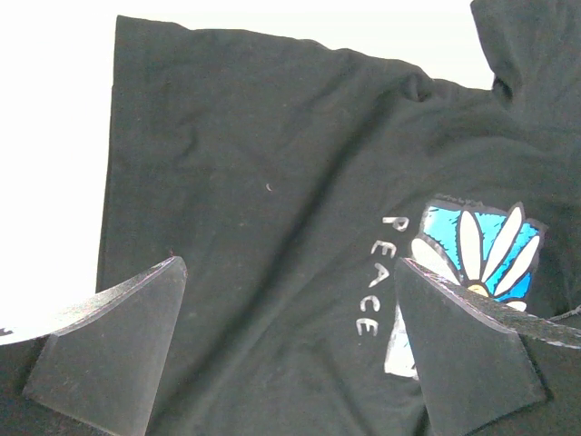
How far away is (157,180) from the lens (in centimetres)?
29.0

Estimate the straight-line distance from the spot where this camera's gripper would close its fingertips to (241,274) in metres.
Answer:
0.177

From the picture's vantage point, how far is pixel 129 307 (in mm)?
99

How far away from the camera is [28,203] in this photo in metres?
0.277

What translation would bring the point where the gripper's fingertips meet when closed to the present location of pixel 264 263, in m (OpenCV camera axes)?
(-0.021, 0.012, 0.174)

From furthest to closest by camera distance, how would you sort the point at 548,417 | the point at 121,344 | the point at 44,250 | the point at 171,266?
the point at 44,250 → the point at 171,266 → the point at 121,344 → the point at 548,417

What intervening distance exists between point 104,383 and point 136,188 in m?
0.226

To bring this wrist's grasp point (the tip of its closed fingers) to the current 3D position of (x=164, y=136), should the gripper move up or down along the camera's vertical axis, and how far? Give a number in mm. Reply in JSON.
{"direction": "up", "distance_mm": 93}

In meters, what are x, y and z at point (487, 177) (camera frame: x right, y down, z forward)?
(0.210, -0.057, 0.369)

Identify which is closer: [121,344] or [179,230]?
[121,344]

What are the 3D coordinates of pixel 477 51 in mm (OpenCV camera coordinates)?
(191, -182, 348)

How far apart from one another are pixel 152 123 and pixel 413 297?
0.786 feet

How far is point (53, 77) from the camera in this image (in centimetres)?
25.4

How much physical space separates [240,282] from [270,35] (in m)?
0.213

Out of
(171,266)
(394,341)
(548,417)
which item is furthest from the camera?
(394,341)

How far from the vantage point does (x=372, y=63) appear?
31.4 cm

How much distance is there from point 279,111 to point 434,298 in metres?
0.236

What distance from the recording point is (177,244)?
1.005ft

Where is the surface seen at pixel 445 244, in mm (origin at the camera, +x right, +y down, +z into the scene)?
(167, 14, 375)

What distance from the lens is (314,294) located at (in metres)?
0.340

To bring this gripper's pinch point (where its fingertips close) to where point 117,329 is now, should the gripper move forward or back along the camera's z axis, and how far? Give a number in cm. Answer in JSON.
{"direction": "back", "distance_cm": 5.6}

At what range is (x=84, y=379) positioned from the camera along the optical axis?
79 mm

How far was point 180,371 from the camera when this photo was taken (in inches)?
12.69

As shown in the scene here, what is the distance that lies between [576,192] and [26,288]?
1.896 ft

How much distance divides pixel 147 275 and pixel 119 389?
0.037 metres

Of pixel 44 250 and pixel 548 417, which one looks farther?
pixel 44 250

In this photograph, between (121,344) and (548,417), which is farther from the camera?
(121,344)
